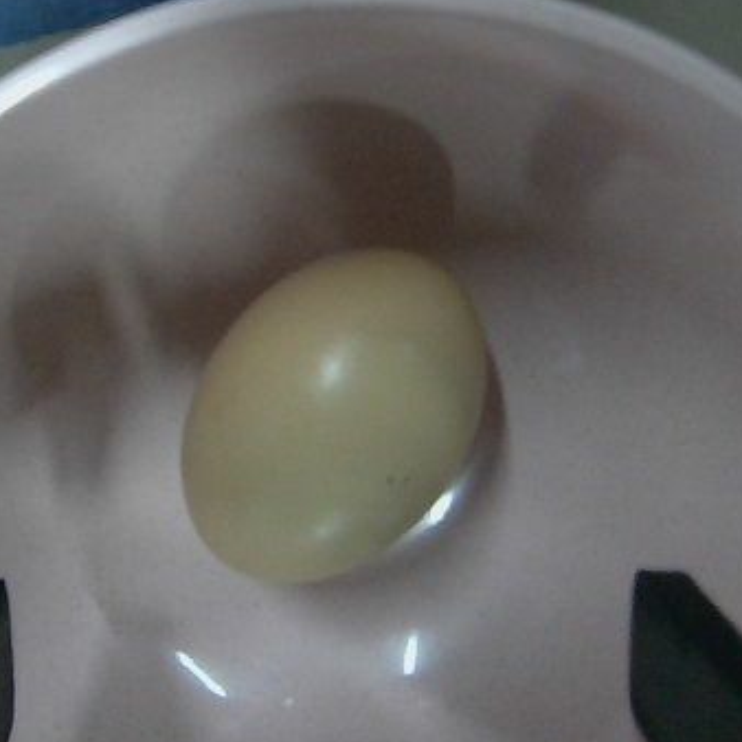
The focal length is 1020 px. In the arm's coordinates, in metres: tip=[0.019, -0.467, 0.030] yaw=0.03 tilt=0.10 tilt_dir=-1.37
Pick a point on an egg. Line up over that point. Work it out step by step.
Egg: at (332, 420)
Spot straight below the gripper: (296, 497)
Error right in the picture ~ 0.003 m
Error up in the picture ~ 0.032 m
Picture right, in the arm's axes = (cos(yaw), sin(yaw)) = (cos(0.03), sin(0.03)) = (1.000, 0.030)
Picture up, in the arm's axes = (-sin(yaw), cos(yaw)) = (-0.030, 1.000)
Move = error right * picture right + error up * picture up = 0.003 * (1.000, 0.030) + 0.032 * (-0.030, 1.000) = (0.002, 0.032) m
Goal = tip + move = (0.019, -0.467) + (0.002, 0.032) = (0.021, -0.435) m
Distance to move = sqrt(0.002**2 + 0.032**2) = 0.032 m
Lined up already (within 0.02 m)? 0.032 >= 0.02, so no
